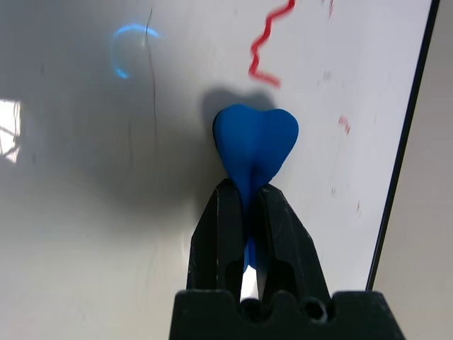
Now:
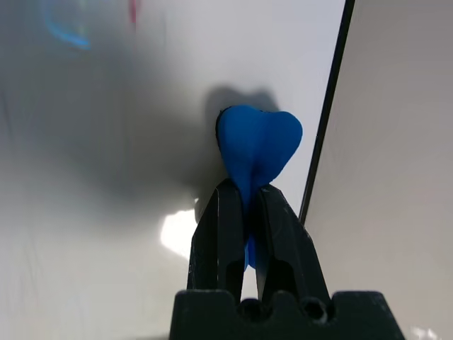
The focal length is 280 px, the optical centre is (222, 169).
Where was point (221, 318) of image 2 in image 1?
on the gripper
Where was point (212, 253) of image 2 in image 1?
on the gripper
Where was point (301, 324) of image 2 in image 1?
on the gripper
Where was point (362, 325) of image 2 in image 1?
on the gripper
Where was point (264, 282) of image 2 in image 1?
on the gripper
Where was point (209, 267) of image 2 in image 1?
on the gripper
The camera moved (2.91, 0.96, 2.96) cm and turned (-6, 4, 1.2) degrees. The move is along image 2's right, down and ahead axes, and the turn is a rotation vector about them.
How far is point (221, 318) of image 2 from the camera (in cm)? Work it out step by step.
Same point in image 1: it moves with the camera, so can't triangulate
Depth ≈ 5.6 cm
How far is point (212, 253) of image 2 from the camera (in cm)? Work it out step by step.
Same point in image 1: it moves with the camera, so can't triangulate
Depth ≈ 8.0 cm
